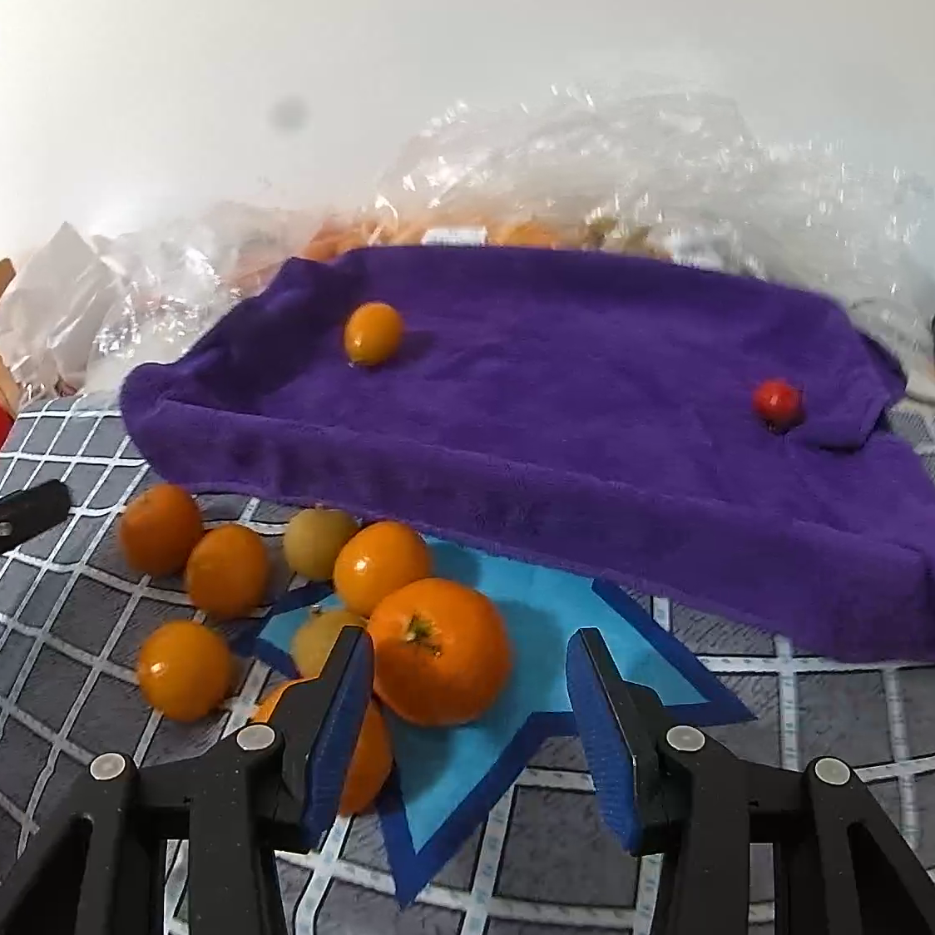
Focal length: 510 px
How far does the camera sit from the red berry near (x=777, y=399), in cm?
19 centimetres.
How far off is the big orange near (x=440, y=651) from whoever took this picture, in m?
Somewhere near 0.12 metres.
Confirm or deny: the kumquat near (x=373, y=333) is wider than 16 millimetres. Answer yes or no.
Yes
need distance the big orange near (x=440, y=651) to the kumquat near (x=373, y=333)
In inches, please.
roughly 7 inches
